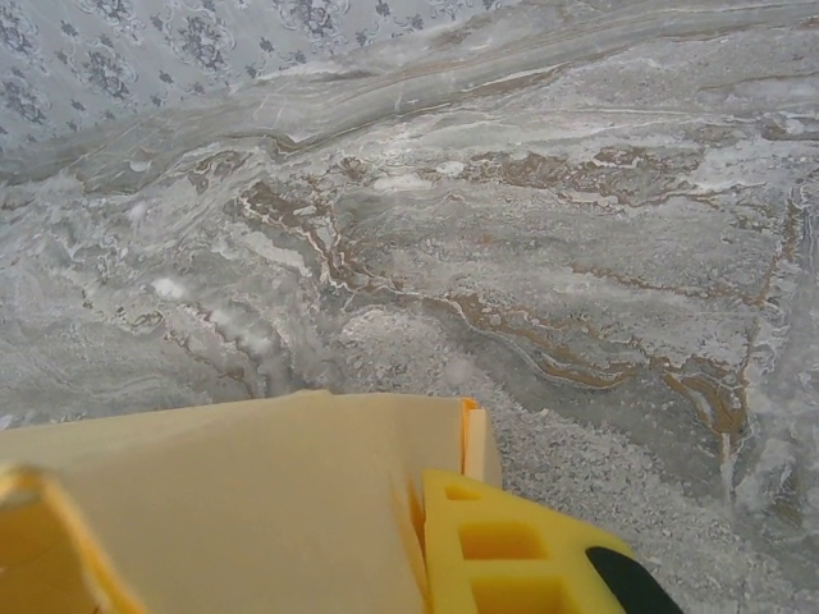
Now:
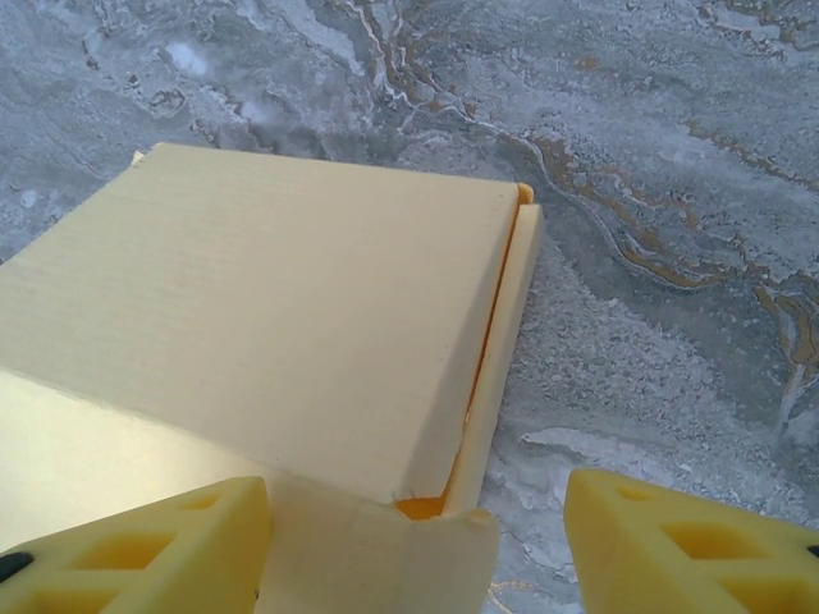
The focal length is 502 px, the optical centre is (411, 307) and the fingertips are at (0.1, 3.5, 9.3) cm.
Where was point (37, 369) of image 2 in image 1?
out of view
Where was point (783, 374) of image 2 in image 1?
[713, 445]
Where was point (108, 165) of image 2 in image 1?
[86, 380]
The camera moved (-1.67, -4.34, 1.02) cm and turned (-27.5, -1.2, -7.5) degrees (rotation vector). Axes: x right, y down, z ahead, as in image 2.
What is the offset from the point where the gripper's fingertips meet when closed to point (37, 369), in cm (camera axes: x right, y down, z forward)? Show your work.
Same point in image 1: out of view, so can't triangulate
Depth ≈ 12.0 cm
Right of the camera ≈ -9.1 cm
Down from the camera ≈ 1.5 cm
From the fingertips = (right, down, depth) − fingertips = (-9.1, 1.5, 12.0) − (0.1, 3.5, 9.3) = (-9.2, -2.0, 2.7) cm
Between the fingers? no
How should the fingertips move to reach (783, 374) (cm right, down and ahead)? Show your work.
Same point in image 1: (713, 445)
Lens distortion: small
Corrected for the turn = (713, 445) rotated by (27.5, 1.2, 7.5) degrees = (713, 239)
Disparity in y = 239 − 374 = -135 px
Pixels from centre = 239 − 307 = -68 px
Depth = (focal length × move down − pixels from centre × move ahead) ÷ disparity = (502 × (-4.34) − (-68) × 1.02) ÷ (-135) = (-2178.68 − (-69.36)) ÷ (-135) = -2109.32 ÷ (-135) = 15.6 cm
Right of the camera ≈ 11.8 cm
Down from the camera ≈ 2.1 cm
From the fingertips = (right, down, depth) − fingertips = (11.8, 2.1, 15.6) − (0.1, 3.5, 9.3) = (11.7, -1.4, 6.3) cm
Between the fingers? no
